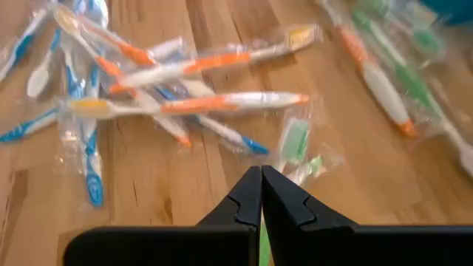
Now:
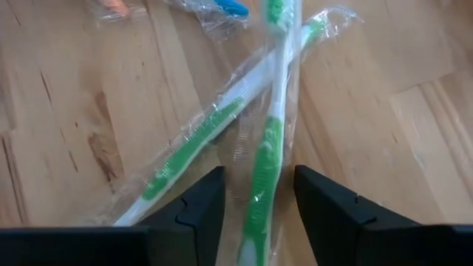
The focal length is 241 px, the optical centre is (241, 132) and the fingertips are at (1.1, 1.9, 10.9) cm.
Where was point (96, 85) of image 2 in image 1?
[166, 193]
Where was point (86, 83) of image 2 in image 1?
[160, 192]
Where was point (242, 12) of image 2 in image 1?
[264, 153]
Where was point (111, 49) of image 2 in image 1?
[179, 170]
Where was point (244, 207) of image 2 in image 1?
out of view
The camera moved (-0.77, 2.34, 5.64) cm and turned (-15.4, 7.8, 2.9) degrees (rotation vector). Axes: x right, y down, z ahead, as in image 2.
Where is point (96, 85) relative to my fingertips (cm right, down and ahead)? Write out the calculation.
Match in image 1: (166, 193)
Lens distortion: small
With the camera's turn undone = (166, 193) rotated by (15.4, -7.8, -2.9) degrees = (133, 133)
Parallax in y = 133 − 85 = 48 px
Pixels from centre = 133 − 132 = 1 px
Depth = (focal length × move down − pixels from centre × move ahead) ÷ parallax = (241 × 2.34 − 1 × 5.64) ÷ 48 = (563.94 − 5.64) ÷ 48 = 558.3 ÷ 48 = 11.6 cm
Right of the camera = (x − centre x) × depth ÷ focal length = (96 − 241) × 11.6 ÷ 241 = -7.0 cm
Down from the camera = (y − centre y) × depth ÷ focal length = (85 − 132) × 11.6 ÷ 241 = -2.3 cm
Offset = (right, down, depth) − fingertips = (-7.0, -2.3, 11.6) − (1.1, 1.9, 10.9) = (-8.1, -4.2, 0.7) cm
Between the fingers? no
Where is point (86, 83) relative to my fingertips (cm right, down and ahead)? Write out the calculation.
Match in image 1: (160, 192)
Lens distortion: small
With the camera's turn undone = (160, 192) rotated by (15.4, -7.8, -2.9) degrees = (126, 132)
Parallax in y = 132 − 83 = 49 px
Pixels from centre = 132 − 132 = 0 px
Depth = (focal length × move down − pixels from centre × move ahead) ÷ parallax = (241 × 2.34 − 0 × 5.64) ÷ 49 = (563.94 − 0) ÷ 49 = 563.94 ÷ 49 = 11.5 cm
Right of the camera = (x − centre x) × depth ÷ focal length = (86 − 241) × 11.5 ÷ 241 = -7.4 cm
Down from the camera = (y − centre y) × depth ÷ focal length = (83 − 132) × 11.5 ÷ 241 = -2.3 cm
Offset = (right, down, depth) − fingertips = (-7.4, -2.3, 11.5) − (1.1, 1.9, 10.9) = (-8.5, -4.2, 0.6) cm
Between the fingers? no
